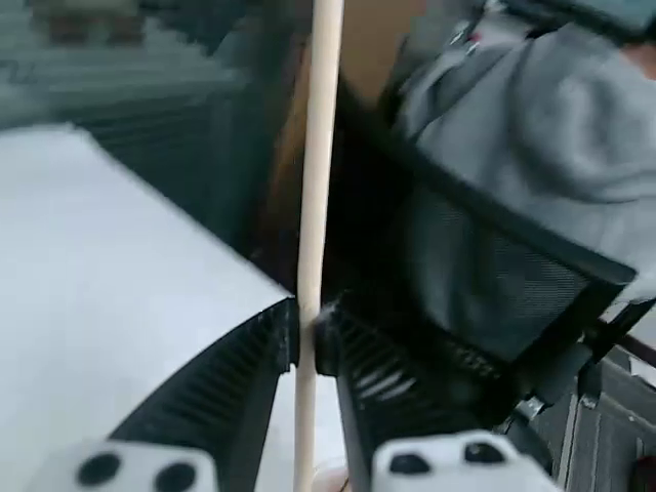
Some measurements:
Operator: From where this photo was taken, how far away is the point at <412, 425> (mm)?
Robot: approximately 87 millimeters
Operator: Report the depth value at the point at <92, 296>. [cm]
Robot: approximately 47.3 centimeters
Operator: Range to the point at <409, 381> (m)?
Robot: approximately 0.100 meters
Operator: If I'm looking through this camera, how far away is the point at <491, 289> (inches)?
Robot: approximately 24.9 inches
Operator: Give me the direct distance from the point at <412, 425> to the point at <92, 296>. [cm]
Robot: approximately 46.8 centimeters
